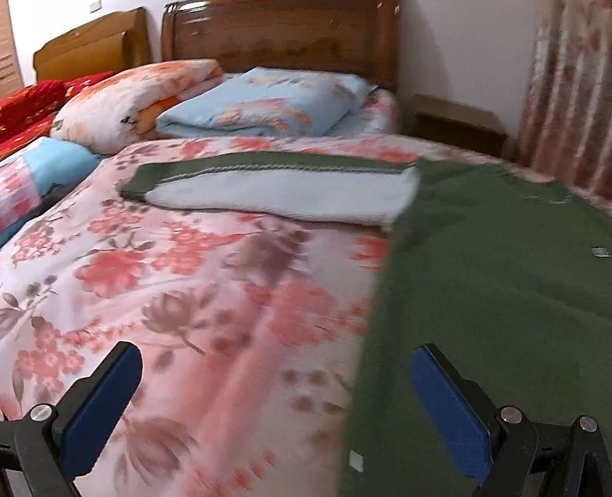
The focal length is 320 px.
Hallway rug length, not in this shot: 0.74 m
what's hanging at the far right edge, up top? a patterned curtain
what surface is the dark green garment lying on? It's lying on a bed with a pink floral cover.
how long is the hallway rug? 0.74 m
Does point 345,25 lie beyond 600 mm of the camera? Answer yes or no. Yes.
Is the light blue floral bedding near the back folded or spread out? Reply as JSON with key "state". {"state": "folded"}
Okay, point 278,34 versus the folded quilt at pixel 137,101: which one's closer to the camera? The folded quilt at pixel 137,101.
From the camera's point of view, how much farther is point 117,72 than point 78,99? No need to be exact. 866 mm.
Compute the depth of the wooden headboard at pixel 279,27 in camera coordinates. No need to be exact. 1473 mm.
